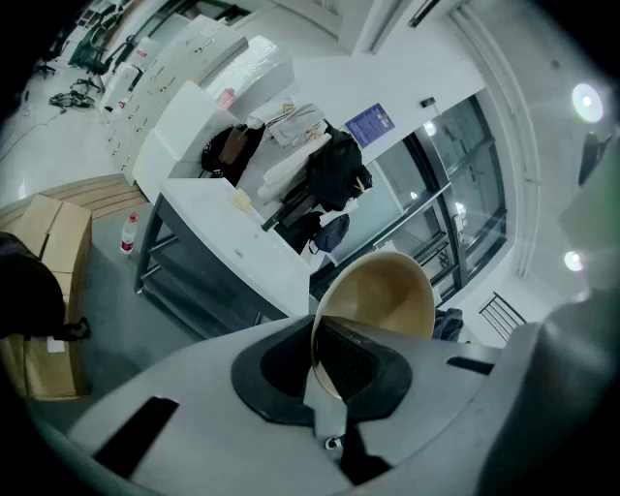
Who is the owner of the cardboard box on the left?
The owner of the cardboard box cannot be determined from the photo.

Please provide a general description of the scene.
The photo shows an indoor room with white surfaces and large dark-framed windows, seen through a wide-angle lens. A gripper in the foreground holds a tan, rounded container, and a white-topped table stands beyond it. Dark bags and assorted items are piled near the table, while a cardboard box and a bottle with a red label are on the floor to the left.

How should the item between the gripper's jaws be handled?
It should be held with a gentle but steady grip and kept level if it has anything inside.

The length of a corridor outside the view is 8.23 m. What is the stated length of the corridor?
The stated length of the corridor is 8.23 m.

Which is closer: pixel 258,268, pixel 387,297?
Pixel 387,297

